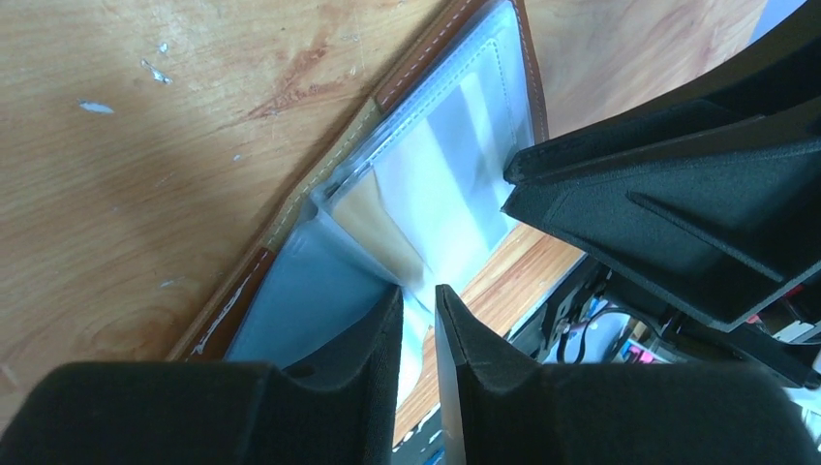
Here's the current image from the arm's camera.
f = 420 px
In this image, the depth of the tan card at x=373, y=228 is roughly 124 millimeters.
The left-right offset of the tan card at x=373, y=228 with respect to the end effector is 13 millimeters to the left.
